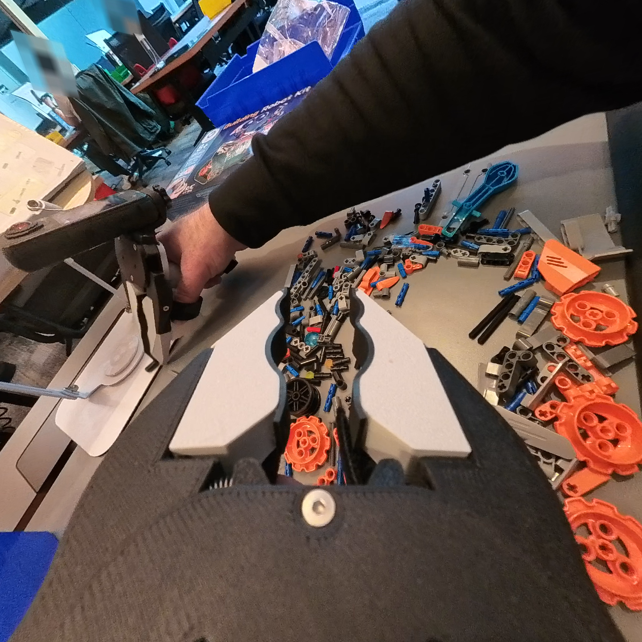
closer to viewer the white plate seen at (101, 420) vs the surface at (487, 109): The surface at (487, 109)
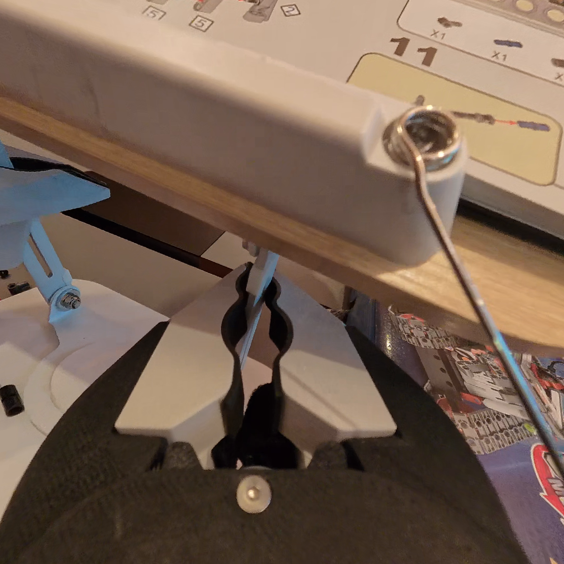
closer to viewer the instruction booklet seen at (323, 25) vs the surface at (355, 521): The surface at (355, 521)
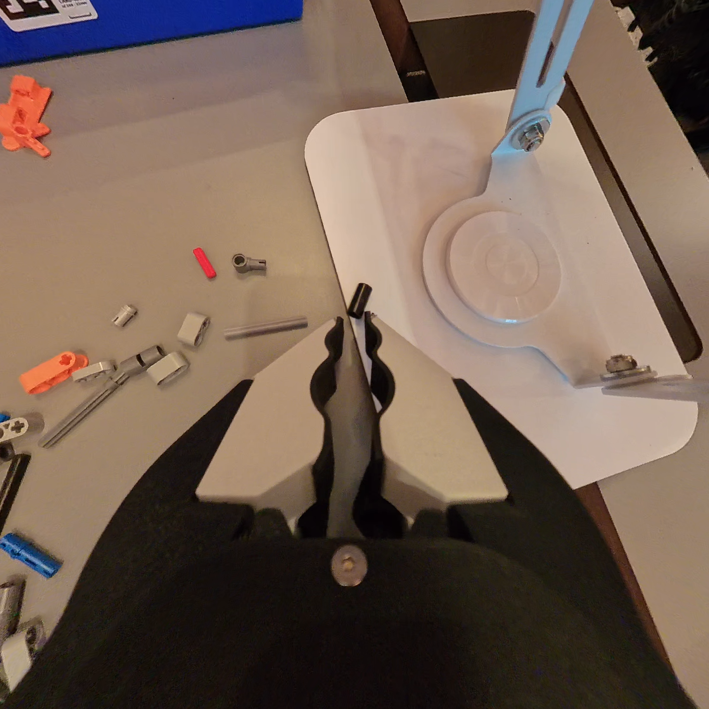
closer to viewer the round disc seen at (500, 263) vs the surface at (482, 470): The surface at (482, 470)
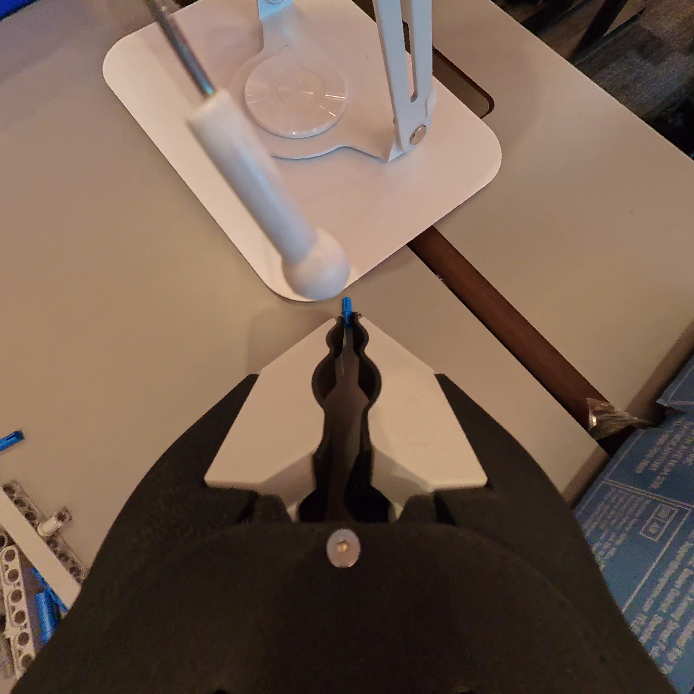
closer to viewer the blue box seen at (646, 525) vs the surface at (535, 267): The blue box seen at (646, 525)
